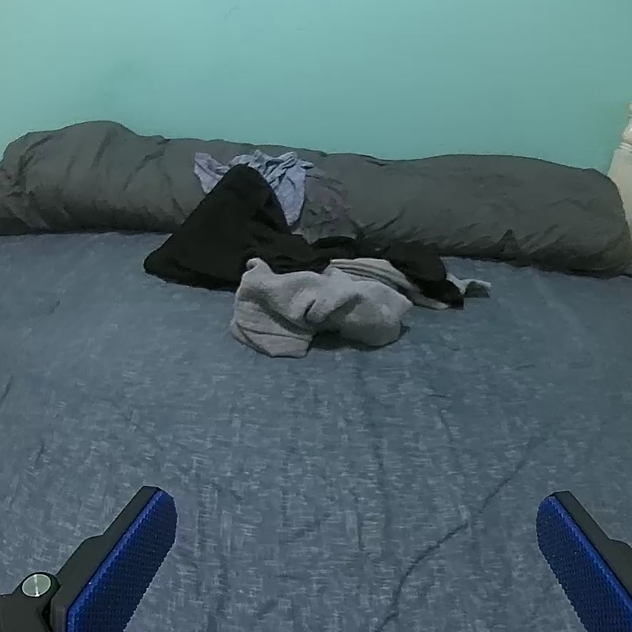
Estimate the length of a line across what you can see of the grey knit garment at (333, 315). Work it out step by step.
Physical size ≈ 28.0 cm
Edge pixels: (234, 303), (401, 324)
Size in the image = √((401 - 234)² + (324 - 303)²) = 168 px
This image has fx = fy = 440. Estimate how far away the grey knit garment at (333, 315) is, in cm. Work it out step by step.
Distance from the camera = focal length × physical size / size in the image = 440 × 28.0 / 168 = 73.3 cm
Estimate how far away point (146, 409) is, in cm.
55.0
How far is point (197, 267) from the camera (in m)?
0.796
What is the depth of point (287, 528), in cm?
45.7
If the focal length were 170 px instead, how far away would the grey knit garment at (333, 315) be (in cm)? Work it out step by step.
Distance from the camera = focal length × physical size / size in the image = 170 × 28.0 / 168 = 28.3 cm
